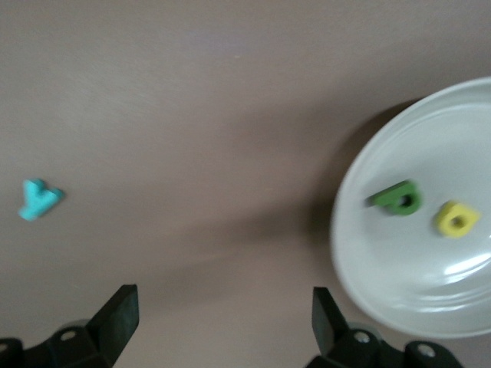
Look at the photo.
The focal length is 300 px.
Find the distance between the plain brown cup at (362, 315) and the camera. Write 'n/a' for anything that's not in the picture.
n/a
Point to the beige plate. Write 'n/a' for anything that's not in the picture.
(369, 261)
